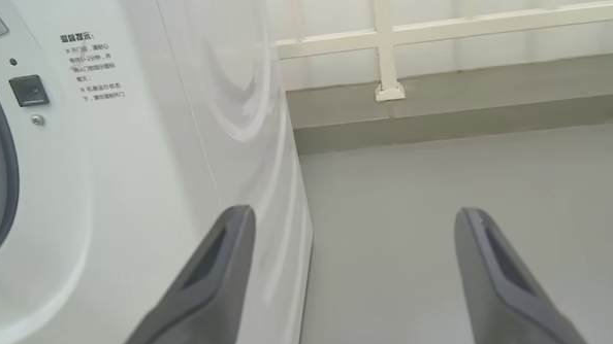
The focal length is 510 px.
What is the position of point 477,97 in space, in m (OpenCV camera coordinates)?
(0.404, -0.178, 1.199)

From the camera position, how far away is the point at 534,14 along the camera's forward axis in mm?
1162

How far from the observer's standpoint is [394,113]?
1.202 metres

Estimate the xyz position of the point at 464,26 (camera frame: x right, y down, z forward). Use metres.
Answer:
(0.369, -0.342, 1.184)

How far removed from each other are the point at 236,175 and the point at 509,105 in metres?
0.836

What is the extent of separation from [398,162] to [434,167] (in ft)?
0.277

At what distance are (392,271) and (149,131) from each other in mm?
575

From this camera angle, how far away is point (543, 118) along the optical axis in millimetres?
1144

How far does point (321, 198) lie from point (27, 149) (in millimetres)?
713

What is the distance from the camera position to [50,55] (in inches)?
13.80

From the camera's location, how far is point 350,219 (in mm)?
993

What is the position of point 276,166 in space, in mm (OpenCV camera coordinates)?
(-43, -7, 694)

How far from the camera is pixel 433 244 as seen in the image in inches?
34.75

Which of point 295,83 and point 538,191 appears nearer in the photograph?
point 538,191

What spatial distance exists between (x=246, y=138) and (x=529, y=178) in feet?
2.219

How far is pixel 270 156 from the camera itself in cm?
66.2

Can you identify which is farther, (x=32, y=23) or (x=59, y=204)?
(x=59, y=204)

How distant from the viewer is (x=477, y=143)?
1147 mm

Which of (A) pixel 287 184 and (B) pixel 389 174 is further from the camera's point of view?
(B) pixel 389 174

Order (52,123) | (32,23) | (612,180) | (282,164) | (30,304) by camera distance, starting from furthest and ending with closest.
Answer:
(612,180) → (282,164) → (30,304) → (52,123) → (32,23)

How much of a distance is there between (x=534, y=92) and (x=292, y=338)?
844 millimetres

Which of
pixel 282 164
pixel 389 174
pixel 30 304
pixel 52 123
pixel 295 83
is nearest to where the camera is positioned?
pixel 52 123

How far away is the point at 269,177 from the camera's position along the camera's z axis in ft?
2.143
